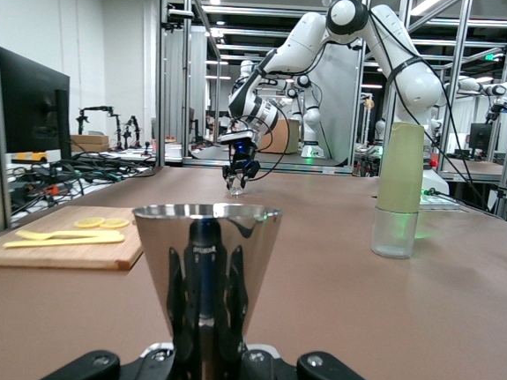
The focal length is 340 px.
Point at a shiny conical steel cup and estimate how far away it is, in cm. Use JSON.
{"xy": [207, 251], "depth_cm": 8.4}
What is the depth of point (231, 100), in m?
1.147
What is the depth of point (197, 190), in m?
1.182
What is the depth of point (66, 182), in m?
1.085
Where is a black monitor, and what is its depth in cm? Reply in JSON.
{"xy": [34, 90], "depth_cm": 121.3}
